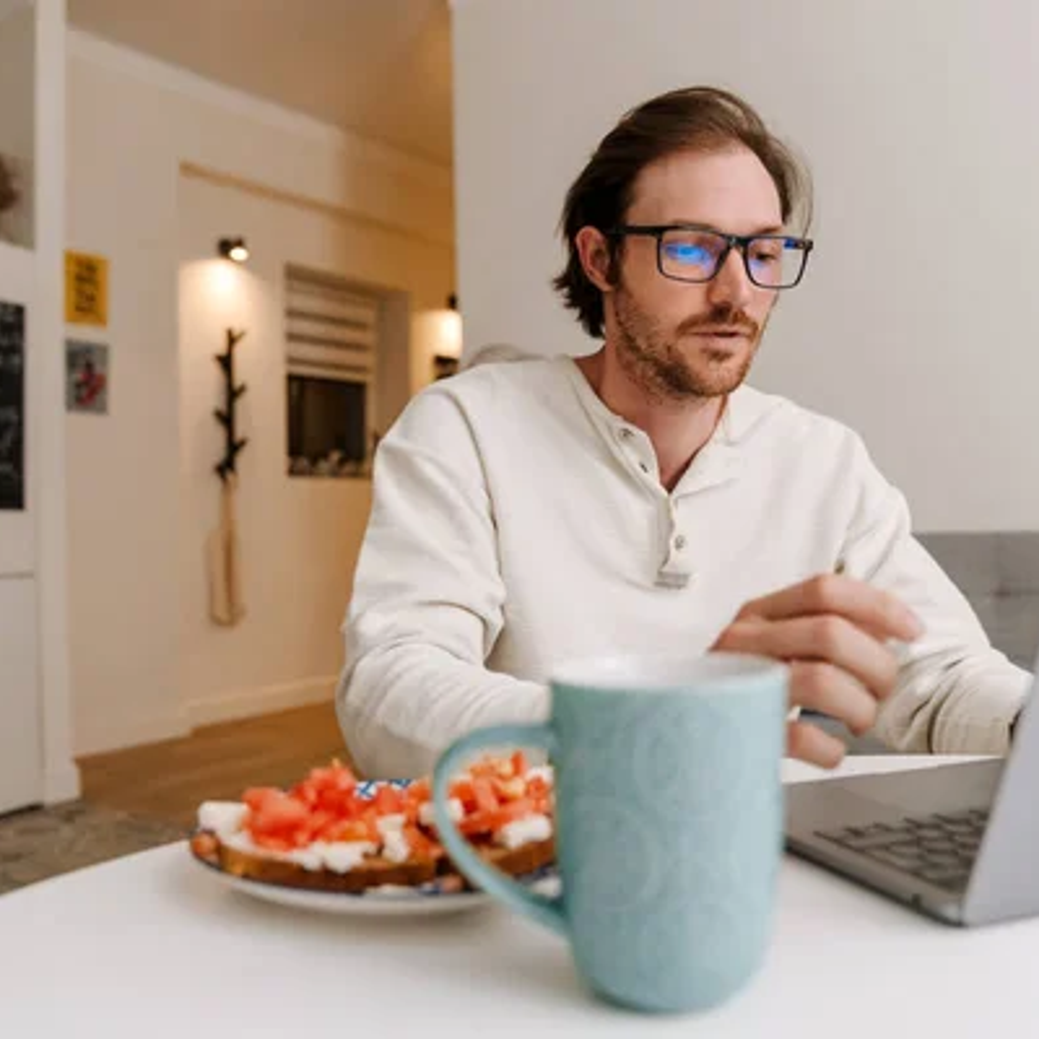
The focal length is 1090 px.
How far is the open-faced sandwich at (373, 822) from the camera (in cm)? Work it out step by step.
Endpoints: (191, 836), (553, 822)
True span ~ 17.6 cm
Span in the image = sqrt((553 - 191)**2 + (836 - 822)**2) = 362 px
Depth = focal length * true span / span in the image = 1090 * 17.6 / 362 = 53.0 cm
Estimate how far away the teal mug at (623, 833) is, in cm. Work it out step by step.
Endpoints: (621, 658), (621, 1008)
True span ~ 12.8 cm
Span in the image = 1008 - 658 = 350 px
Depth = focal length * true span / span in the image = 1090 * 12.8 / 350 = 39.9 cm
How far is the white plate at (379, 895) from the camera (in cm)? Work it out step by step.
Endpoints: (196, 823), (557, 890)
True span ~ 16.5 cm
Span in the image = sqrt((557 - 196)**2 + (890 - 823)**2) = 367 px
Depth = focal length * true span / span in the image = 1090 * 16.5 / 367 = 49.0 cm
